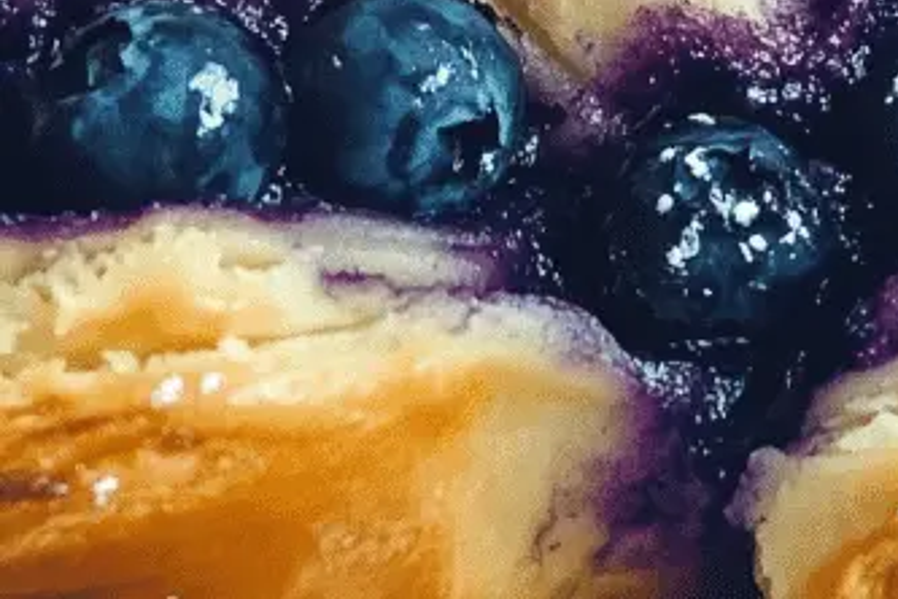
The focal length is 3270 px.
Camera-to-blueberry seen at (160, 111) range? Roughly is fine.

about 19 cm

